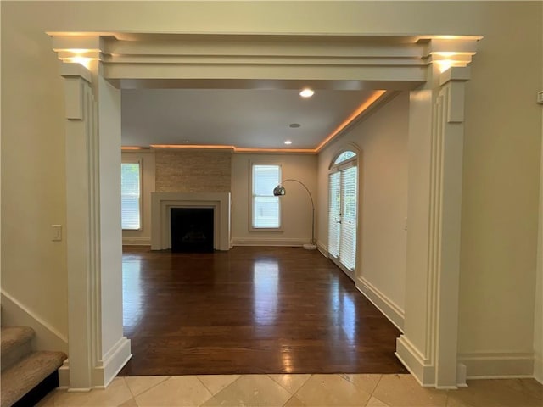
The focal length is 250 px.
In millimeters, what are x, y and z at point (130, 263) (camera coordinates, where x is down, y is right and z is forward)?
(1187, -2803, 5055)

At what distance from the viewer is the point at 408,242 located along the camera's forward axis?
206 cm

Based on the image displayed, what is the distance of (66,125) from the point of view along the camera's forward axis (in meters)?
1.68

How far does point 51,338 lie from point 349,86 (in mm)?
2878

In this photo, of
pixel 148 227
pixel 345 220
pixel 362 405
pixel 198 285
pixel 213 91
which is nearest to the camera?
pixel 362 405

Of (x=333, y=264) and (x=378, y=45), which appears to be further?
(x=333, y=264)

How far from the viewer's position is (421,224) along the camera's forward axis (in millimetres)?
1897

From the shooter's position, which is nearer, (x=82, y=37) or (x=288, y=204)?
(x=82, y=37)

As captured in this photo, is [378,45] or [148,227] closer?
[378,45]

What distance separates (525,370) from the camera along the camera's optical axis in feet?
6.19

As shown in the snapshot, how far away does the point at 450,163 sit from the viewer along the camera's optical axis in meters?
1.74

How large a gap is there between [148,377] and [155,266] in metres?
3.26

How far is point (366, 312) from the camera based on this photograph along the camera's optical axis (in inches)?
118

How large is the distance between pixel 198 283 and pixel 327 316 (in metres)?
2.04

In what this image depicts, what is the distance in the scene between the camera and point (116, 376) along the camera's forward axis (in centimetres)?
189

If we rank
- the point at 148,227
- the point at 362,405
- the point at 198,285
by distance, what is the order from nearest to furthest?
the point at 362,405 → the point at 198,285 → the point at 148,227

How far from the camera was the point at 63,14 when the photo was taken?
175 centimetres

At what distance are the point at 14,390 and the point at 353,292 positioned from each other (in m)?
3.44

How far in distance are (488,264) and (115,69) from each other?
119 inches

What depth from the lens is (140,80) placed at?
185cm

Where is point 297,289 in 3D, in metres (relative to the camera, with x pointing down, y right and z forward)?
(1.25, 0.37, 3.69)

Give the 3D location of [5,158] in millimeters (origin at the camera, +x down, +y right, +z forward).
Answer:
(-315, -1844, 1766)

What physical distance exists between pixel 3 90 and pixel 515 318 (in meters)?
3.98
